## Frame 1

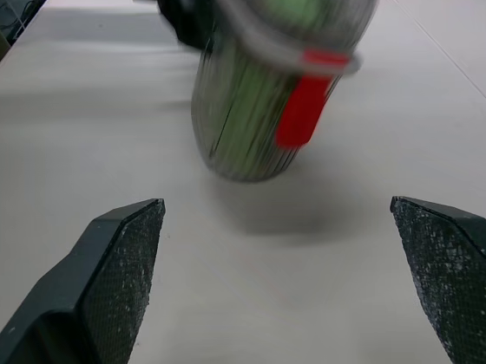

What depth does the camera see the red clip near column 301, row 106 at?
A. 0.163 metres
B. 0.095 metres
A.
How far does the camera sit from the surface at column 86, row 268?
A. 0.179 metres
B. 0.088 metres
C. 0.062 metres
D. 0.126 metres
C.
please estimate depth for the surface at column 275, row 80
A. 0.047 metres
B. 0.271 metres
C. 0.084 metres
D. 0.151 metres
D.
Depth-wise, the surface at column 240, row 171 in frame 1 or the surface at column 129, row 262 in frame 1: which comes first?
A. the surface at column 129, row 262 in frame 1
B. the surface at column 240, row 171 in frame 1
A.
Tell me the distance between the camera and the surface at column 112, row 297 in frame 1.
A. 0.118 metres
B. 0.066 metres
B.
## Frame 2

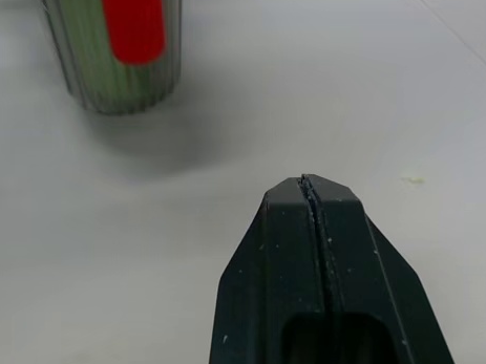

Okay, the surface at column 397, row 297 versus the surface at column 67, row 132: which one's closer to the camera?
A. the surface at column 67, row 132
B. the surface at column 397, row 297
B.
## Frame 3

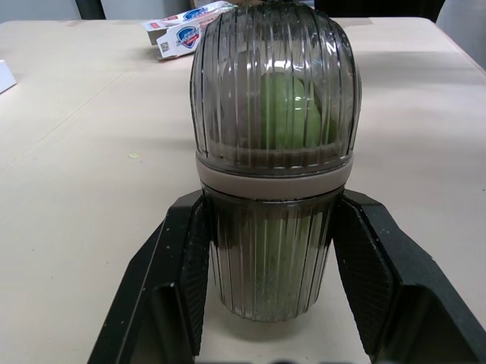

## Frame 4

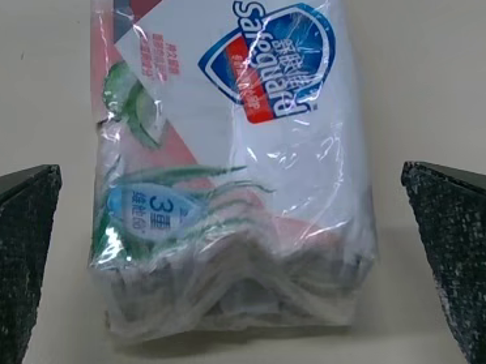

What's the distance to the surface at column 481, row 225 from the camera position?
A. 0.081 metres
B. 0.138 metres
A.
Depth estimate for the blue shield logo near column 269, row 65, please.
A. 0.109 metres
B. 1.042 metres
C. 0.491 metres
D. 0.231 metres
A.
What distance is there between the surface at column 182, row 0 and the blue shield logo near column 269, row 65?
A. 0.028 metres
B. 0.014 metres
A.
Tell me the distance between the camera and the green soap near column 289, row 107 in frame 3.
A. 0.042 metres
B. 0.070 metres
B.
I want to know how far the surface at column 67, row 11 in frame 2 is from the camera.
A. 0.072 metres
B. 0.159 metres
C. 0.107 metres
B.
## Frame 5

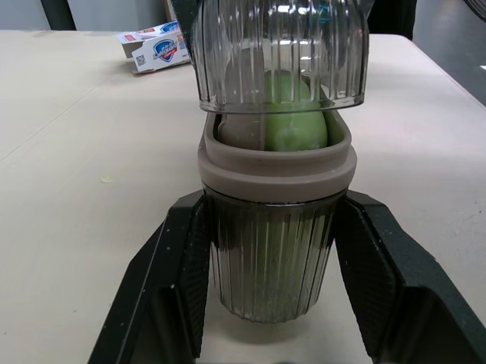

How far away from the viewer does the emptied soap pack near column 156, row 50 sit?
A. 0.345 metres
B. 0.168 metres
A.
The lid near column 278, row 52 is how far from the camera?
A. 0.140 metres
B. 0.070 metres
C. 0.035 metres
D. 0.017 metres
B.
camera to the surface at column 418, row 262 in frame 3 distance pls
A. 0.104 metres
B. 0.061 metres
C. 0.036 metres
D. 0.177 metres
B.
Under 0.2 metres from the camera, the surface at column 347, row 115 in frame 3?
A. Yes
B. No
A.
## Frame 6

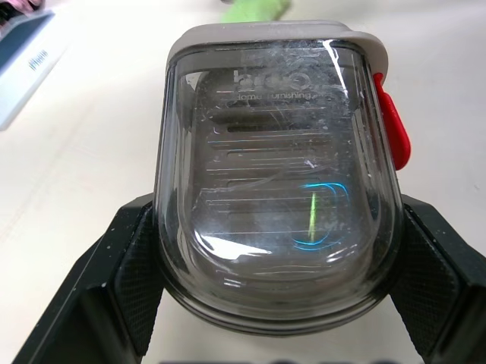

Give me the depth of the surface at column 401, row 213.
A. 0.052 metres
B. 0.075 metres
B.
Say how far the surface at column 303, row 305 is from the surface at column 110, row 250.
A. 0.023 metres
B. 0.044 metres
B.
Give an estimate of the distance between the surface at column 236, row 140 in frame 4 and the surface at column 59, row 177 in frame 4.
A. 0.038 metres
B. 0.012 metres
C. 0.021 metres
A.
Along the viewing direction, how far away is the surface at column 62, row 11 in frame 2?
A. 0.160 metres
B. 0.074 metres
A.
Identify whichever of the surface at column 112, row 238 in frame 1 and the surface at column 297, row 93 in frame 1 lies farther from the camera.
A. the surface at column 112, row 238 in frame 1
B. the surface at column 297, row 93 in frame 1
B.
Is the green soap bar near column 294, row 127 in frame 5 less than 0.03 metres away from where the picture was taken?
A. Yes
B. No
B.
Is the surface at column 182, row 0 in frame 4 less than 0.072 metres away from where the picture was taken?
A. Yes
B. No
B.
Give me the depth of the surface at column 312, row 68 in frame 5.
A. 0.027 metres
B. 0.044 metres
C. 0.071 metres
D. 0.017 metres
C.
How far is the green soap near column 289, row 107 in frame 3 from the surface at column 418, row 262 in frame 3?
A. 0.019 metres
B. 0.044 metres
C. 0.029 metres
B.
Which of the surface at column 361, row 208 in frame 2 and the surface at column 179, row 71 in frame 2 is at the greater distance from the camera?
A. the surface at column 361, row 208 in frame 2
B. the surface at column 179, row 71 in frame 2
B.
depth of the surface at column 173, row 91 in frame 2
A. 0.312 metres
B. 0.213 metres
B.
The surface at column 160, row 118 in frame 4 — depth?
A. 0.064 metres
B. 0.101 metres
B.
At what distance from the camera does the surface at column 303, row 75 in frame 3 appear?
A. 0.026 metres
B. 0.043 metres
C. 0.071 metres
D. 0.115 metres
C.
